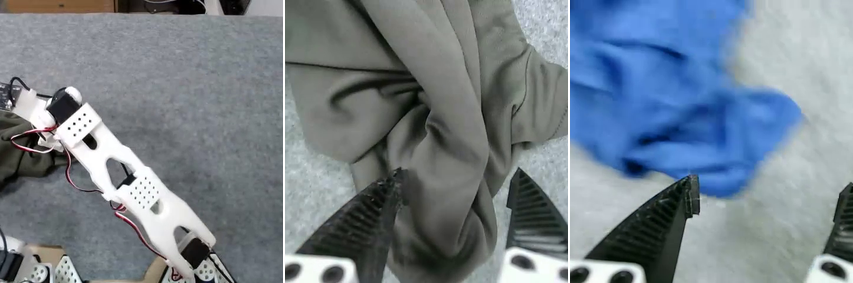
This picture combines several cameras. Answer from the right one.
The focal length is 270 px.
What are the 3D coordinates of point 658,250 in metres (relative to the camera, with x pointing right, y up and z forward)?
(-0.017, -0.034, 0.085)

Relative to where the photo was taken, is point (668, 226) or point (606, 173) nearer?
point (668, 226)

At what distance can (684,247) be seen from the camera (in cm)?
22.3

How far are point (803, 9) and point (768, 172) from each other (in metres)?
0.156

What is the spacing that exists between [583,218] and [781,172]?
16.6 cm

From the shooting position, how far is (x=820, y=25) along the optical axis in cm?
24.9

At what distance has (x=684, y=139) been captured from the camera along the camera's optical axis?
22.7cm

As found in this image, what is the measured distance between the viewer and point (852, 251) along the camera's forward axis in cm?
8.1

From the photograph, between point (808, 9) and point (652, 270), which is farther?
point (808, 9)

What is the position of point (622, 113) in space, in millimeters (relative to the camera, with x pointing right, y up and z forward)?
(-74, 23, 222)

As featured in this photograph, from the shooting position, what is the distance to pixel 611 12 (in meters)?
0.228

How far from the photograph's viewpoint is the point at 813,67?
245 millimetres

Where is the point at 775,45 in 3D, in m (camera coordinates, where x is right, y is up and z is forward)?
(0.058, 0.088, 0.247)

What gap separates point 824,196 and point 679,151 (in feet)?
0.410

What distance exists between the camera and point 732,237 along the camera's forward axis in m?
0.223

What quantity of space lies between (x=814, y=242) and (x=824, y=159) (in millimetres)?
69

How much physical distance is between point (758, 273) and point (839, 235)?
0.514 ft

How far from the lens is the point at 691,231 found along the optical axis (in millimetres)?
223

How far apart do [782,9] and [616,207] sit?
230mm

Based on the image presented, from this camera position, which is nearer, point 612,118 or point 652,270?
point 652,270

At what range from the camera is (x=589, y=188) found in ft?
0.719
